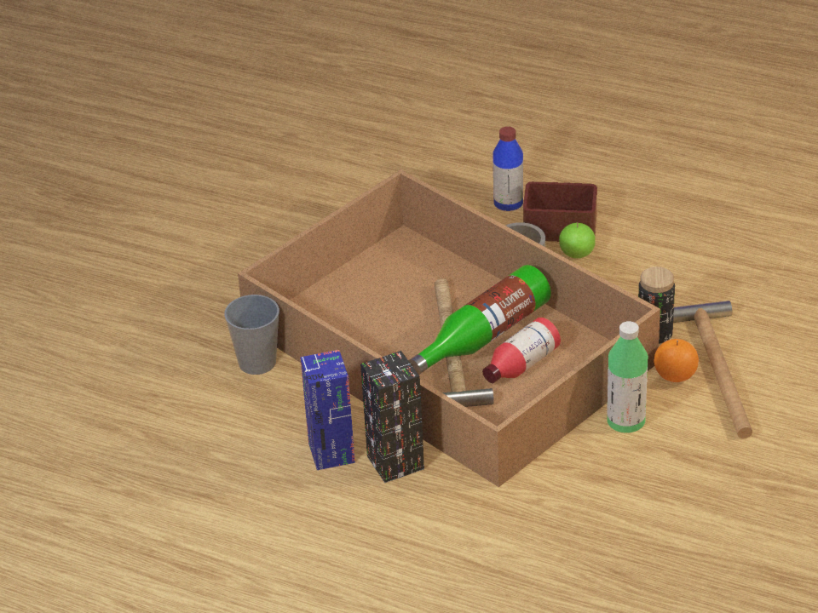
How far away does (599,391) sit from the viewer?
139.71 inches

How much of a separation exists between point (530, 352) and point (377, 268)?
399mm

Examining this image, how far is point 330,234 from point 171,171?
46.4cm

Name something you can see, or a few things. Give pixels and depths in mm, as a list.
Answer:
- bin (559, 206): 3978 mm

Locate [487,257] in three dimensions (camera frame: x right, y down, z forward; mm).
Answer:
(140, -87, 3839)

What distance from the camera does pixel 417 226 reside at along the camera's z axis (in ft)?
12.947

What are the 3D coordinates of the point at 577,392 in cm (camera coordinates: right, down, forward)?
(27.2, 13.8, 349.6)

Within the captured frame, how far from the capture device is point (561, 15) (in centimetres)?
451.5

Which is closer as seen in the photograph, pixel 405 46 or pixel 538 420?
pixel 538 420

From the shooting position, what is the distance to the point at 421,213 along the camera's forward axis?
3.917 m

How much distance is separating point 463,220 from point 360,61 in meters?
0.699

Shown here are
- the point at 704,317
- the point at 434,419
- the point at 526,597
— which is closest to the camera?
the point at 526,597

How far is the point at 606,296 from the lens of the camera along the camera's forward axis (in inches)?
143.77

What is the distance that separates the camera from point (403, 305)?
379.8cm

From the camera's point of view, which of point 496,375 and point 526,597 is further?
point 496,375

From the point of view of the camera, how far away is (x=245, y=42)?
448.3 cm

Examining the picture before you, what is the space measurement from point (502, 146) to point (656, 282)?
1.528ft

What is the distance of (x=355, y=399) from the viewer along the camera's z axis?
142.37 inches
